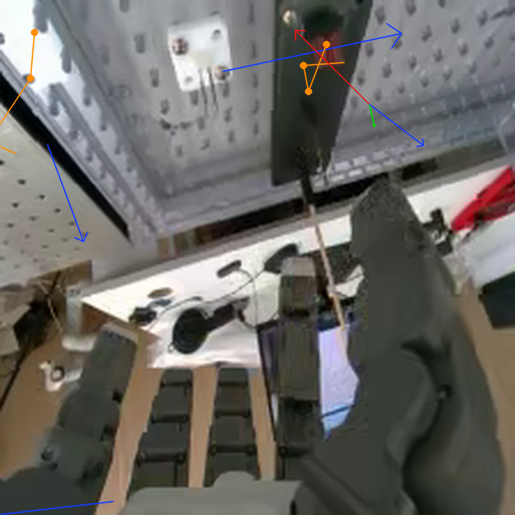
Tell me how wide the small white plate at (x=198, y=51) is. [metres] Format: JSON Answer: {"value_m": 0.039}
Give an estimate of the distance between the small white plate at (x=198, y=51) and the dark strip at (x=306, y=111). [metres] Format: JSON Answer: {"value_m": 0.113}
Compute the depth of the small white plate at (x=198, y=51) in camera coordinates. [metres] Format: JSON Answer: {"value_m": 0.214}
